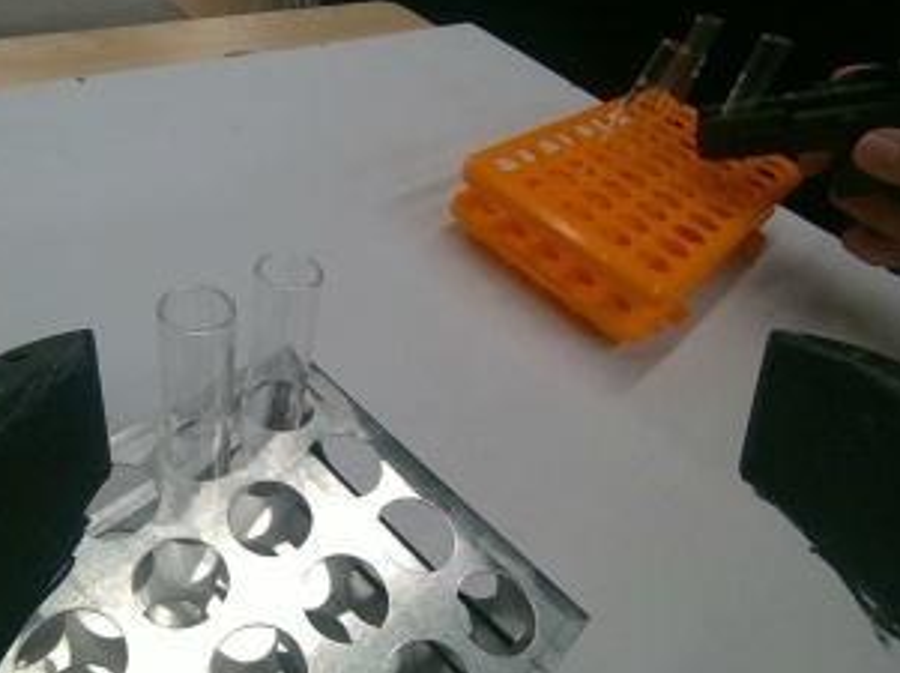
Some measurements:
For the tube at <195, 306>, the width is 14 mm.
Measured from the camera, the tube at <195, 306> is 127 mm away.
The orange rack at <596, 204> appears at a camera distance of 347 mm.
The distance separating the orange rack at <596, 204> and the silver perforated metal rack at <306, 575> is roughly 281 mm.
